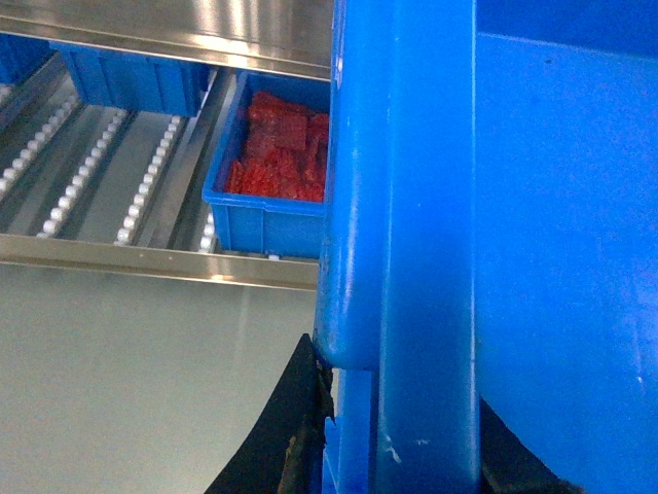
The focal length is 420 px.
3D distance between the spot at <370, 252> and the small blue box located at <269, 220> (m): 0.734
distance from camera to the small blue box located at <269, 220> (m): 0.787
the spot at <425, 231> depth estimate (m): 0.068
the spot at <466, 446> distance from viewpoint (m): 0.062
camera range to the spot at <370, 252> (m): 0.069
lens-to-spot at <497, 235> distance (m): 0.239
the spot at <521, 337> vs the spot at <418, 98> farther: spot at <521, 337>
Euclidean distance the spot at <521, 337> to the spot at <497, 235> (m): 0.059
